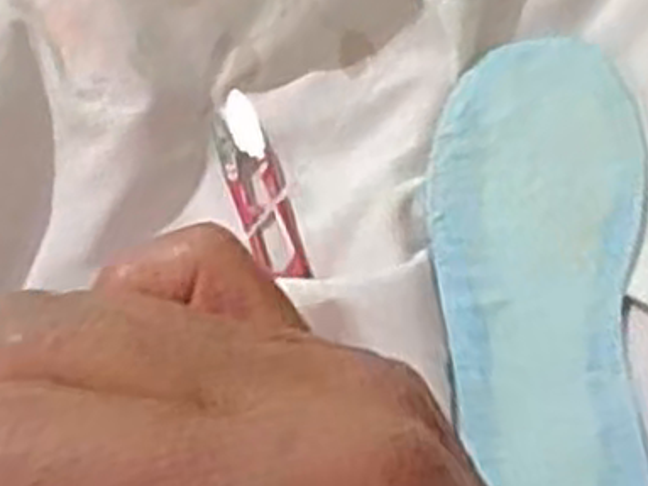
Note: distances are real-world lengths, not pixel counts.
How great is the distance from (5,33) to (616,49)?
10.57 inches

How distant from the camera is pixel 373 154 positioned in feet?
1.706

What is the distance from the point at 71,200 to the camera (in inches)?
20.28

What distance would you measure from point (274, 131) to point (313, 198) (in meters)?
0.041

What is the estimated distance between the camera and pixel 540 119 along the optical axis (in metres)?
0.514

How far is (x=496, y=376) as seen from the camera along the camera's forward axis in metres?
0.464

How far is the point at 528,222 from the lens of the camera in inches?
19.35

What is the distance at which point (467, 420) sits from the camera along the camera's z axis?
0.453 m

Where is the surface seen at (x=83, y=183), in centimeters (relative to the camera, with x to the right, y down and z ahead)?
(-10.9, -2.7, 51.6)

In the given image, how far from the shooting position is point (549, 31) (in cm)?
54.2

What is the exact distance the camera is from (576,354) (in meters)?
0.466

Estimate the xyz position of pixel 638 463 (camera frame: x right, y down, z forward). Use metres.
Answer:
(0.106, 0.076, 0.441)

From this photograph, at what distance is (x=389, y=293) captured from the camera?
1.497 ft

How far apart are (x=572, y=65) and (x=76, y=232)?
0.742 feet

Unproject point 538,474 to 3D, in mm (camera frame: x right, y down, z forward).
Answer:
(73, 82, 443)
